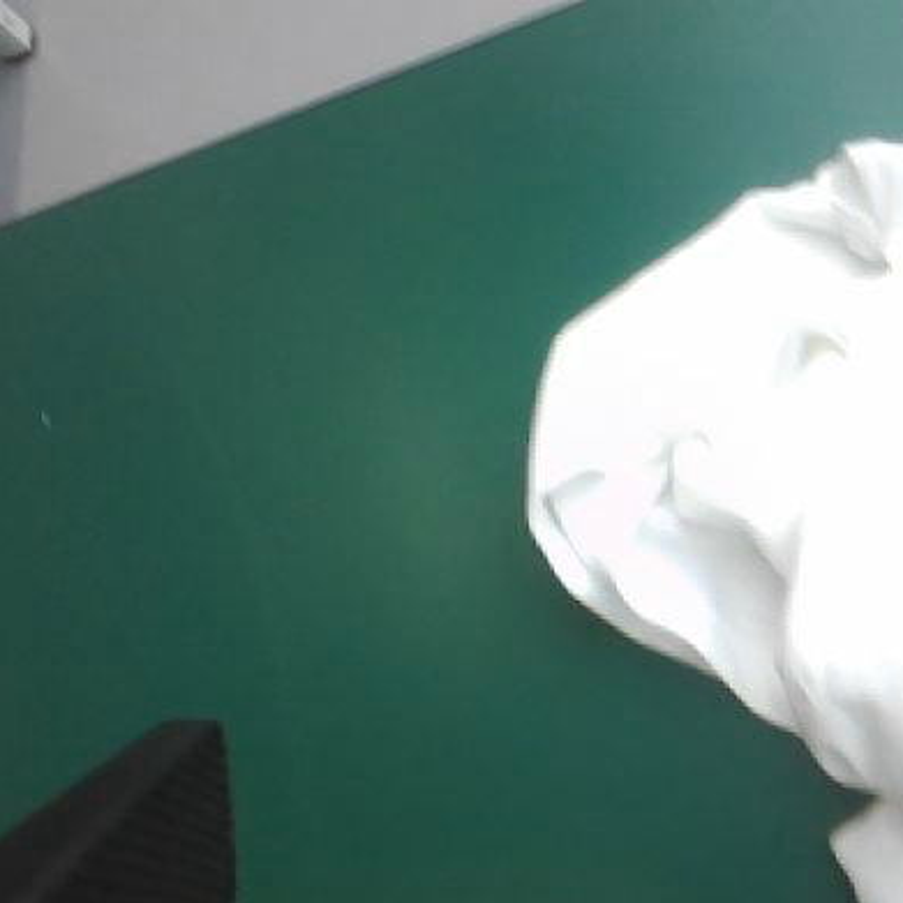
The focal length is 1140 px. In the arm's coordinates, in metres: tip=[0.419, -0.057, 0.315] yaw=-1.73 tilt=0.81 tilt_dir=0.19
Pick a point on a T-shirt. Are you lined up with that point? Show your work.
T-shirt: pixel (862, 463)
Spot straight below the gripper: (869, 895)
Gap right in the image: about 0.015 m
Gap up in the image: about 0.130 m
Image right, in the arm's axes = (cos(yaw), sin(yaw)) = (cos(-1.73), sin(-1.73)) = (-0.159, -0.987)
Image up, in the arm's axes = (-sin(yaw), cos(yaw)) = (0.987, -0.159)
Move = gap right * image right + gap up * image up = 0.015 * (-0.159, -0.987) + 0.130 * (0.987, -0.159) = (0.126, -0.035) m
Goal = tip + move = (0.419, -0.057) + (0.126, -0.035) = (0.545, -0.092) m
Length of the move = sqrt(0.126^2 + (-0.035)^2) = 0.131 m
Lined up (within 0.02 m)? 0.131 >= 0.02, so no
